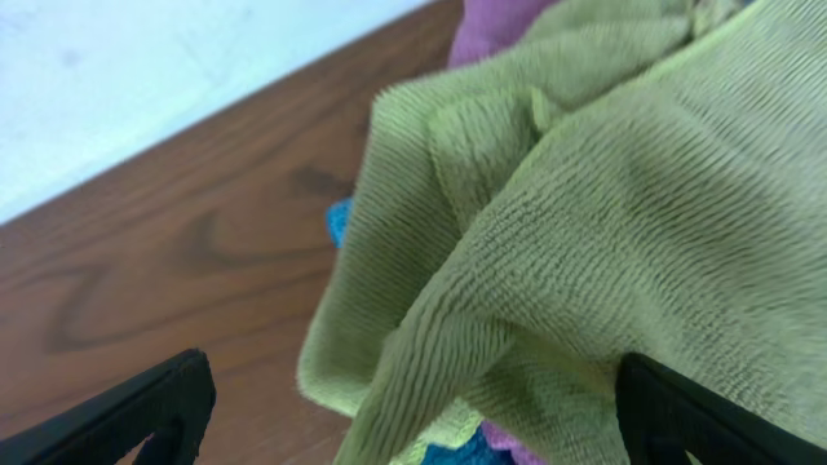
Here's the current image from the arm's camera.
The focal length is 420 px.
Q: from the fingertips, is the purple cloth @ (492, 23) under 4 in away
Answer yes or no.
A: No.
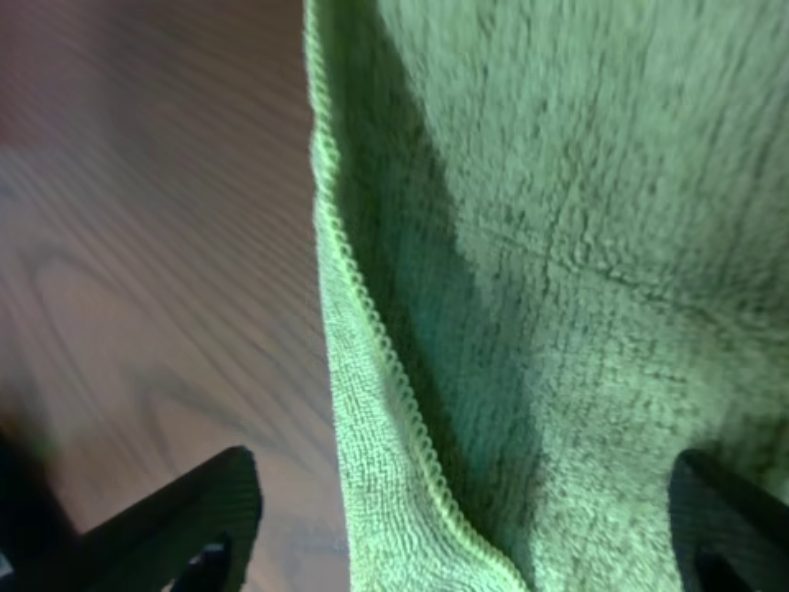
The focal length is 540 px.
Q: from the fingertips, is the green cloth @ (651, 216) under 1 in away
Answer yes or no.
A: No.
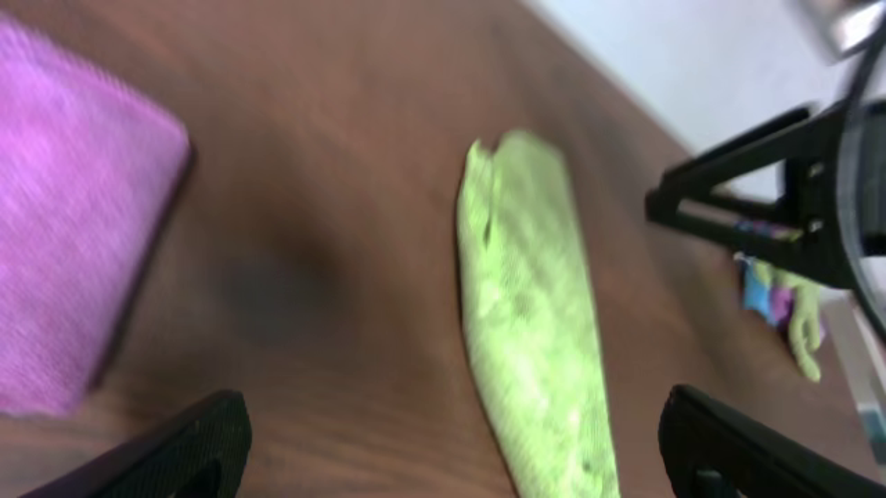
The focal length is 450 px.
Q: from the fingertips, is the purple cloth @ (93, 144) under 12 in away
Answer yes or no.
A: Yes.
